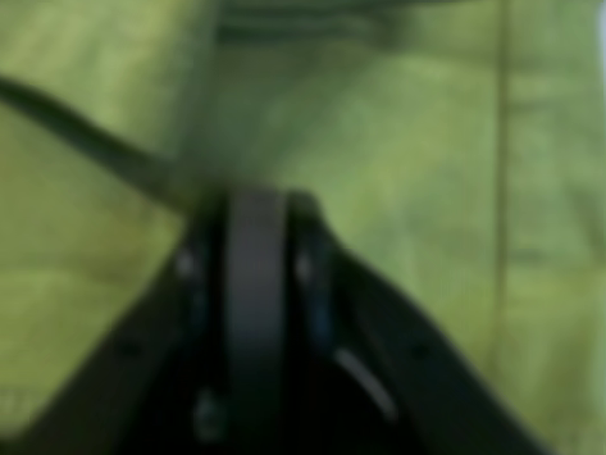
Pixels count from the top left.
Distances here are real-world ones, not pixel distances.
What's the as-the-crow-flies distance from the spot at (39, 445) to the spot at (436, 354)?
About 4 cm apart.
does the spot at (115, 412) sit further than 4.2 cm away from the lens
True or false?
true
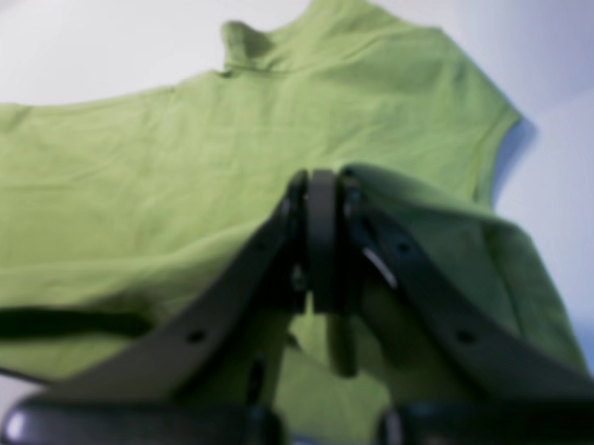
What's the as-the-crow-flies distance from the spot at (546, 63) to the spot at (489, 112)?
About 5 cm apart.
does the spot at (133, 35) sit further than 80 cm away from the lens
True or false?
false
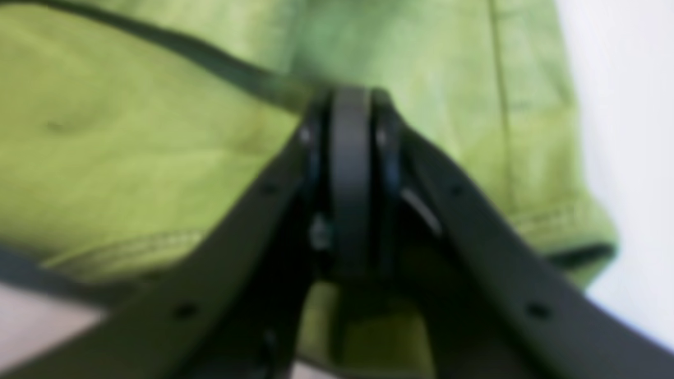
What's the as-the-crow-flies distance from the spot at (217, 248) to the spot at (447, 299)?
About 4 cm apart.
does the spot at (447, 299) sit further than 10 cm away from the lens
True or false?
false
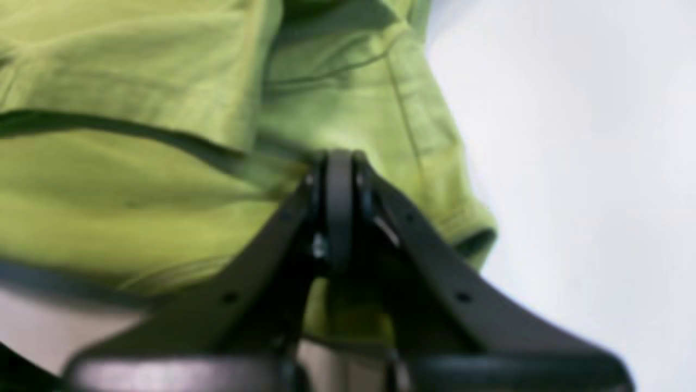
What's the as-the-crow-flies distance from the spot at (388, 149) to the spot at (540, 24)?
About 9 cm apart.
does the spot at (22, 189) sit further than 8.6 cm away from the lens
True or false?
true
